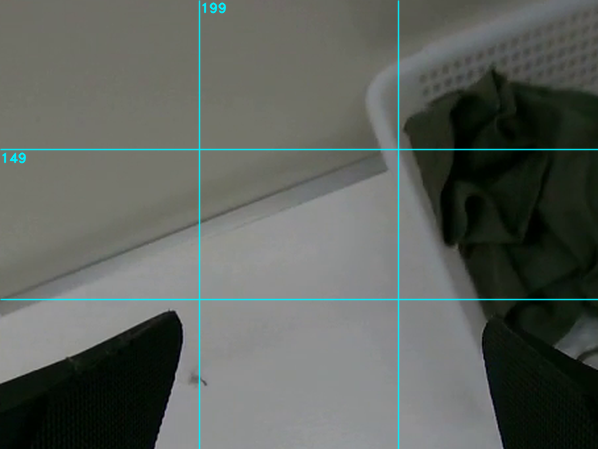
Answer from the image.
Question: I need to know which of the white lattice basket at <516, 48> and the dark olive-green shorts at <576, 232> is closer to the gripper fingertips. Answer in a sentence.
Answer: Of the white lattice basket at <516, 48> and the dark olive-green shorts at <576, 232>, the manipulator's fingertips sit nearer to the dark olive-green shorts.

